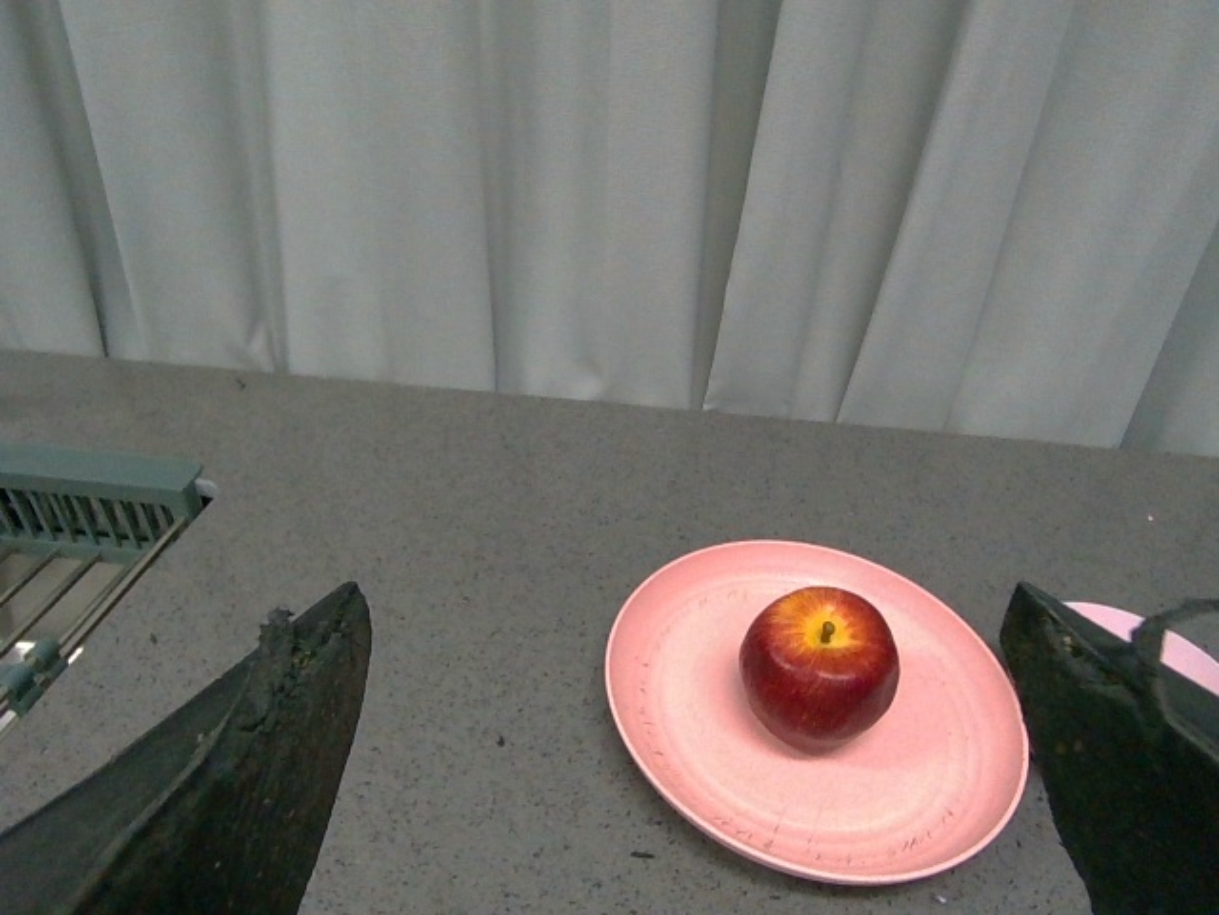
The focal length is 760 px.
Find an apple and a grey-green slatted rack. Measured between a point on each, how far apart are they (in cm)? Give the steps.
Apple: at (819, 652), depth ≈ 37.9 cm
Grey-green slatted rack: at (86, 515), depth ≈ 62.6 cm
Gap in the image plane ≈ 54.2 cm
Depth gap = 62.6 − 37.9 = 24.7 cm
Total distance = √(gap in the image plane² + depth gap²) = √(54.2² + 24.7²) = 59.6 cm
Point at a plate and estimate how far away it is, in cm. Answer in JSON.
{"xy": [911, 799], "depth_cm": 38.9}
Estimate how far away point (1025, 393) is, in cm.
69.4
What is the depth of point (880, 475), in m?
0.66
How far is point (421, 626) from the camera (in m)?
0.48
